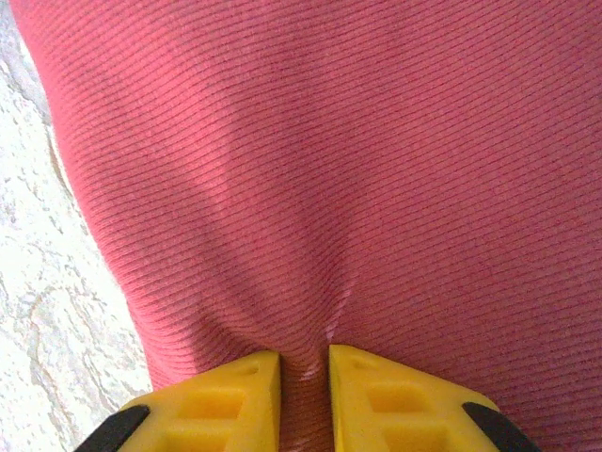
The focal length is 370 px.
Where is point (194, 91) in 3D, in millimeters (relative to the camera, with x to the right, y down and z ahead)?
(-24, -30, 81)

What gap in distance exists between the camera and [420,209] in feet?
0.293

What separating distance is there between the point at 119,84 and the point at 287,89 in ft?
0.126

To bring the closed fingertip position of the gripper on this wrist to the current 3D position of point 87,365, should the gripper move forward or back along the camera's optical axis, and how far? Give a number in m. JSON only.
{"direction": "forward", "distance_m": 0.040}

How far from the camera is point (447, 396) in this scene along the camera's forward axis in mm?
65

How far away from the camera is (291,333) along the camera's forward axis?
87 millimetres

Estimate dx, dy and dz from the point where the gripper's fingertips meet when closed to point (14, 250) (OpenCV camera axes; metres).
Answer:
(-0.113, -0.026, 0.048)

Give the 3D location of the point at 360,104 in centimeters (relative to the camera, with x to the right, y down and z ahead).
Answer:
(1.4, -3.0, 8.9)

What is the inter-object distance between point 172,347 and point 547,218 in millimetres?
92

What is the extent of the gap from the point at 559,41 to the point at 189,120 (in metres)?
0.086

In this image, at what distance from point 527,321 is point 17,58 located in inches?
7.46

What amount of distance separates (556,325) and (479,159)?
4.2 centimetres

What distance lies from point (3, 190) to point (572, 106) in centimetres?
18.9

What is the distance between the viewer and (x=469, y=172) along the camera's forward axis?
87mm

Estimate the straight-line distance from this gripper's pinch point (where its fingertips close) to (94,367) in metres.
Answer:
0.087

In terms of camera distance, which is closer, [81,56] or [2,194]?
[81,56]

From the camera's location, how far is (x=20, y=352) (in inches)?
5.58

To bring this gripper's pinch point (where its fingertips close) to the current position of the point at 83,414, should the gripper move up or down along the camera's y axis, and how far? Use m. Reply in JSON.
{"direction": "down", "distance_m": 0.034}

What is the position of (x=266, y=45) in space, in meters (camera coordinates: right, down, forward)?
(-0.008, -0.041, 0.083)

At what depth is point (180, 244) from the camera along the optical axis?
8.2cm

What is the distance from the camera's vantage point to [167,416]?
61 mm

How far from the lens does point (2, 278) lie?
0.470 ft

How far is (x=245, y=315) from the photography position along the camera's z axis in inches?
3.35

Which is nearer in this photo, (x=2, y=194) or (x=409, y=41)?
(x=409, y=41)

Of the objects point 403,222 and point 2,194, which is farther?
point 2,194
